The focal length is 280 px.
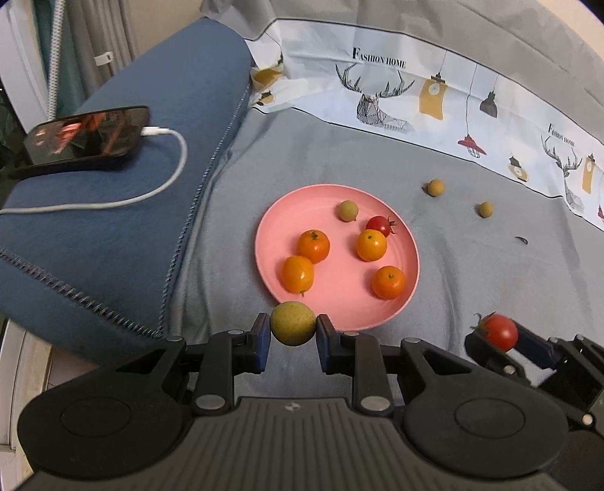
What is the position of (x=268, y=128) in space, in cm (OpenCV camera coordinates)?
(-4.6, -21.2, 44.8)

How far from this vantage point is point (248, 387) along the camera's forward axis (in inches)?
10.03

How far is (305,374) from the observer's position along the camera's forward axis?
26.5 cm

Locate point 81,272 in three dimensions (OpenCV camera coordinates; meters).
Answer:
(-0.154, 0.015, 0.160)

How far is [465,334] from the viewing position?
29.2 centimetres

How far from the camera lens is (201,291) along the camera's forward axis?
28.2 cm

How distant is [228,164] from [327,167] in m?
0.152

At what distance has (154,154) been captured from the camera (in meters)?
0.224

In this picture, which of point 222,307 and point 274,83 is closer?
point 222,307

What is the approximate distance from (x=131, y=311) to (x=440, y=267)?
36.5 cm

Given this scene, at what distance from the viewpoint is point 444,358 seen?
7.9 cm

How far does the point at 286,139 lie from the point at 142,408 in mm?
446

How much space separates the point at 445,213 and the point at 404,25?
1.394 ft

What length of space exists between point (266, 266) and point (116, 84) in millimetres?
311

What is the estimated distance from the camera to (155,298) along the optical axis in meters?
0.238

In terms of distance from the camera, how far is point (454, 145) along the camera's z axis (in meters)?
0.497

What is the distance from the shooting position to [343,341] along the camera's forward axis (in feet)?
0.339

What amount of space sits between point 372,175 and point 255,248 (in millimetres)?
241

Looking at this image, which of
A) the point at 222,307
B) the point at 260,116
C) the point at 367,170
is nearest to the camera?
the point at 222,307

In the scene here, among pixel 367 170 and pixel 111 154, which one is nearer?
pixel 111 154

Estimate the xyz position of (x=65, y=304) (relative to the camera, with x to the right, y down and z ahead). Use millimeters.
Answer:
(-159, 36, 144)

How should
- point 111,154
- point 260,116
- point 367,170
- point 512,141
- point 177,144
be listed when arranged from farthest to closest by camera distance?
1. point 512,141
2. point 260,116
3. point 367,170
4. point 177,144
5. point 111,154

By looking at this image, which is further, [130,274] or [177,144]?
[177,144]
